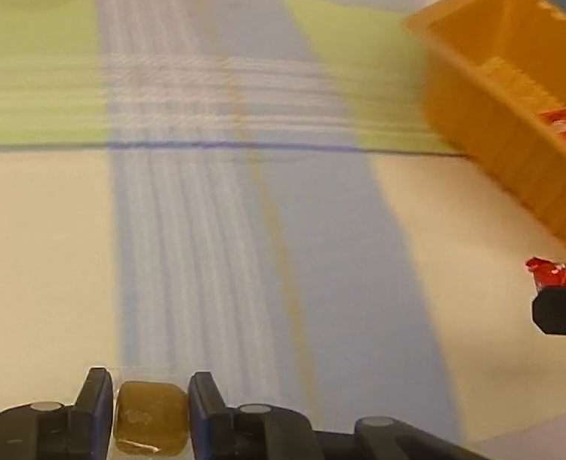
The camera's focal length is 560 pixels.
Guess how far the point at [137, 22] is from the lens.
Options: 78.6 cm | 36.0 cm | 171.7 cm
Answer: 36.0 cm
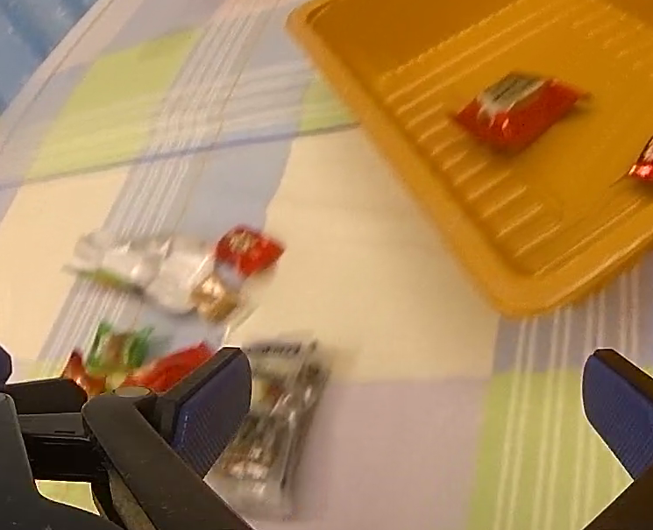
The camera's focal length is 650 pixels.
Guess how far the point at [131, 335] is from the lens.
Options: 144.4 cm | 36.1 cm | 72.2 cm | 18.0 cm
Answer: 36.1 cm
